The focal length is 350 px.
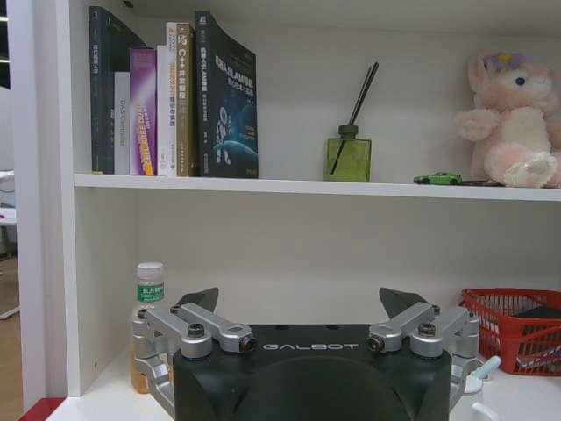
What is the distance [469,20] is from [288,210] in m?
0.516

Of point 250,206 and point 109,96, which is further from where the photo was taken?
point 250,206

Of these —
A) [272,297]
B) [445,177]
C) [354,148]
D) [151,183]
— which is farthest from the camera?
[272,297]

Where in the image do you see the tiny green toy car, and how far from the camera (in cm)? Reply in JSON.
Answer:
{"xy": [438, 178], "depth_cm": 62.1}

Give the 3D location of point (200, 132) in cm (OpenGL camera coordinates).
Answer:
(-12.9, 13.3, -54.6)

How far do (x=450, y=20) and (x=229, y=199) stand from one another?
56.8 cm

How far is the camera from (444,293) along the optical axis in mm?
784

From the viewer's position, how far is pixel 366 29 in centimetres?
71.1

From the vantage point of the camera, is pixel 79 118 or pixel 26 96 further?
pixel 26 96

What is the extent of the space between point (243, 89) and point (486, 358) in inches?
27.95

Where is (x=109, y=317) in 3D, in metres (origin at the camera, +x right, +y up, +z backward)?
(-0.314, -0.184, -0.623)

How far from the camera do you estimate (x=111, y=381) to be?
0.574 m

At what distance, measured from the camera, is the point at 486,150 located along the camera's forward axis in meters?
0.656

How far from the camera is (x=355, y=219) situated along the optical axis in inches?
29.86

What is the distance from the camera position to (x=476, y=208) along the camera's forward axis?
76.5 centimetres

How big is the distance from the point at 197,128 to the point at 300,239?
1.085ft

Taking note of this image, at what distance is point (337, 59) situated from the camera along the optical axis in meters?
0.719

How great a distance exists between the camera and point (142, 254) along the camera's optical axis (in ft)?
2.469

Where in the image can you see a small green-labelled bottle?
(150,303)
